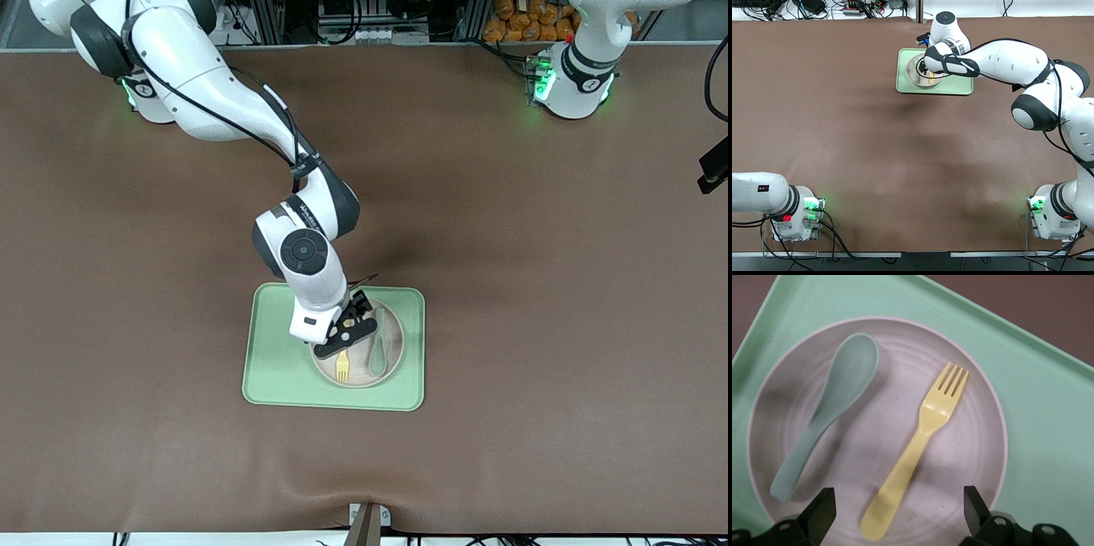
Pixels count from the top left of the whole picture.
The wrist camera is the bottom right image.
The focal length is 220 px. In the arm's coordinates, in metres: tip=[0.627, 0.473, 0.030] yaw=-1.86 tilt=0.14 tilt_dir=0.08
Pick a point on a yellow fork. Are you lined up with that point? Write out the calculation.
Yellow fork: pixel (916, 450)
Where the gripper would land: (902, 482)
Offset right in the image ≈ 0.012 m
Offset up in the image ≈ 0.027 m
Image right, in the arm's axes = (cos(yaw), sin(yaw)) = (cos(-1.86), sin(-1.86)) = (-0.285, -0.958)
Image up, in the arm's axes = (-sin(yaw), cos(yaw)) = (0.958, -0.285)
Move = offset right × image right + offset up × image up = 0.012 × (-0.285, -0.958) + 0.027 × (0.958, -0.285) = (0.022, -0.019) m
Target = tip + move = (0.627, 0.473) + (0.022, -0.019) = (0.649, 0.454) m
Distance to move = √(0.022² + (-0.019)²) = 0.029 m
Lined up (within 0.02 m)? 0.029 ≥ 0.02, so no
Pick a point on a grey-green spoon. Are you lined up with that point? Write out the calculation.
Grey-green spoon: pixel (828, 408)
Where the gripper would land: (902, 482)
Offset right in the image ≈ -0.054 m
Offset up in the image ≈ 0.063 m
Image right, in the arm's axes = (cos(yaw), sin(yaw)) = (cos(-1.86), sin(-1.86)) = (-0.285, -0.958)
Image up, in the arm's axes = (-sin(yaw), cos(yaw)) = (0.958, -0.285)
Move = offset right × image right + offset up × image up = -0.054 × (-0.285, -0.958) + 0.063 × (0.958, -0.285) = (0.076, 0.034) m
Target = tip + move = (0.627, 0.473) + (0.076, 0.034) = (0.703, 0.507) m
Distance to move = √(0.076² + 0.034²) = 0.083 m
Lined up (within 0.02 m)? 0.083 ≥ 0.02, so no
